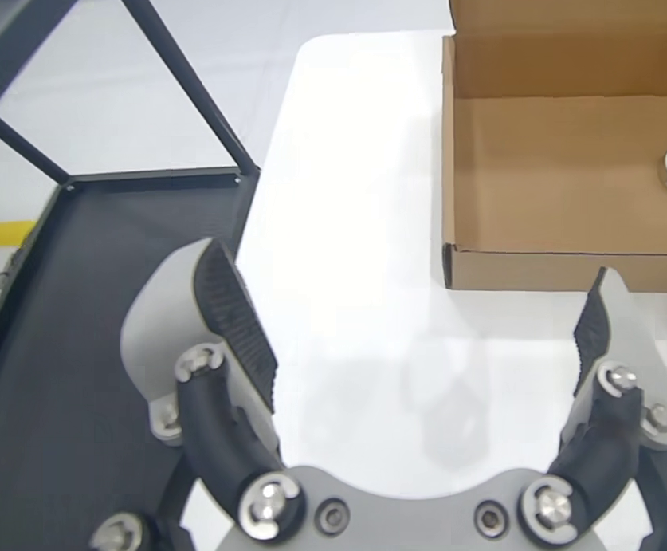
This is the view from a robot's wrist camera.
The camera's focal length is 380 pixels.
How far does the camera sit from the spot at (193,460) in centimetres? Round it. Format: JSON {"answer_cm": 8}
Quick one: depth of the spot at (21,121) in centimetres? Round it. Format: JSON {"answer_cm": 170}
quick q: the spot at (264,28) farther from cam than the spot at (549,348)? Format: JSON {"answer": true}
